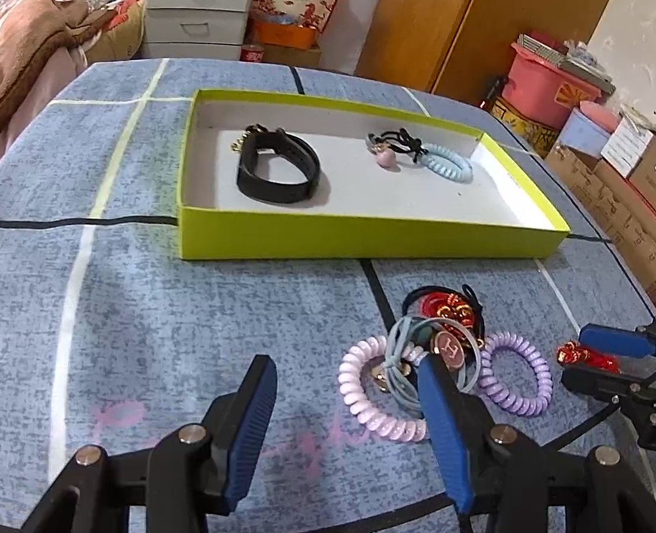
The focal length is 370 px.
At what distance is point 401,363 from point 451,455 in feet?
0.277

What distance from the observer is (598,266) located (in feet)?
0.936

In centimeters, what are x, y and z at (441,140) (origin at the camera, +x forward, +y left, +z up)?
(33.1, -11.0, 12.4)

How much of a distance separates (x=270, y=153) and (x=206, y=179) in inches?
2.31

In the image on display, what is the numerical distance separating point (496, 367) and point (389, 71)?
146.1 centimetres

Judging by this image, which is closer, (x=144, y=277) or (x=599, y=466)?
(x=599, y=466)

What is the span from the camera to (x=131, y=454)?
0.234ft

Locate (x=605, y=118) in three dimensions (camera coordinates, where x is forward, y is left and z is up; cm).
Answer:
(79.5, -82.3, 45.0)

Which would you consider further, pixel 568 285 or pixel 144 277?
pixel 568 285

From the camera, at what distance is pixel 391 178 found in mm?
275

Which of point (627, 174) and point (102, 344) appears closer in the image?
point (102, 344)

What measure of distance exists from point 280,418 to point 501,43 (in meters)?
1.262

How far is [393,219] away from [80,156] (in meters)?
0.217

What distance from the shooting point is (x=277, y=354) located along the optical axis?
0.157 meters

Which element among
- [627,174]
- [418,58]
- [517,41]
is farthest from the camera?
[418,58]

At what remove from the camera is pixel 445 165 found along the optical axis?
31.6 centimetres

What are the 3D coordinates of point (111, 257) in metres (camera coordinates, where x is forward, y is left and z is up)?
(0.163, 0.110, 0.005)

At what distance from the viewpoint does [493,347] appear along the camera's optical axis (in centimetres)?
18.0

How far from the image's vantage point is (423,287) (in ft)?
0.659

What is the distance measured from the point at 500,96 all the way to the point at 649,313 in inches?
40.88

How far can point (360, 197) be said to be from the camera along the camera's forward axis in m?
0.247

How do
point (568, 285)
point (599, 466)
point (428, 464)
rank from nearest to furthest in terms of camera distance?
1. point (599, 466)
2. point (428, 464)
3. point (568, 285)

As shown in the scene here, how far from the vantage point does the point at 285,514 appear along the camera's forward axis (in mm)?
108
